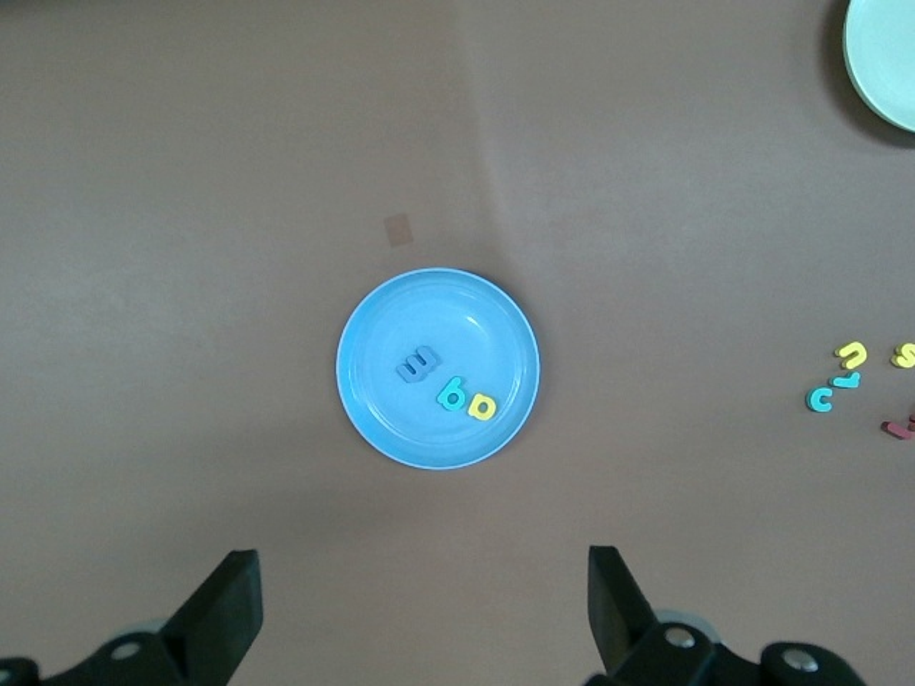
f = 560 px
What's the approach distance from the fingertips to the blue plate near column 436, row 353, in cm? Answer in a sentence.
The axial distance from the jaws to the blue plate near column 436, row 353 is 39.9 cm.
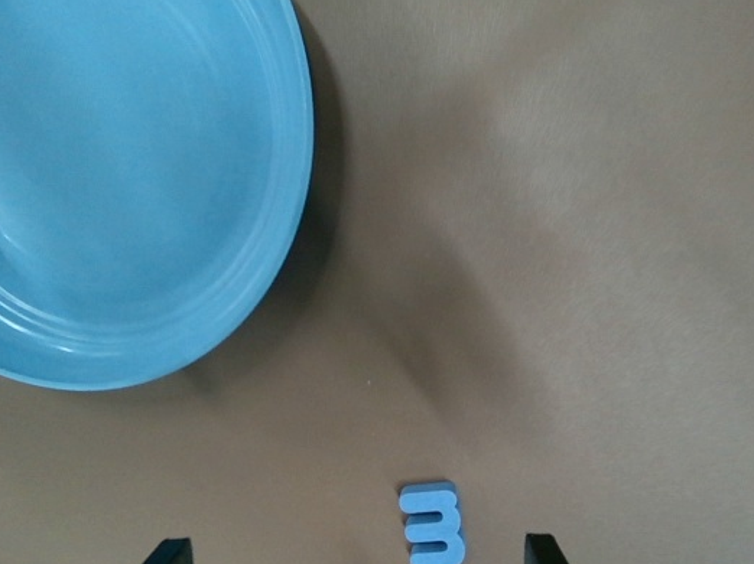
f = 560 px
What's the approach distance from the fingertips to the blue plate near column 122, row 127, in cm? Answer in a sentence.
The axial distance from the jaws to the blue plate near column 122, row 127 is 6.3 cm.
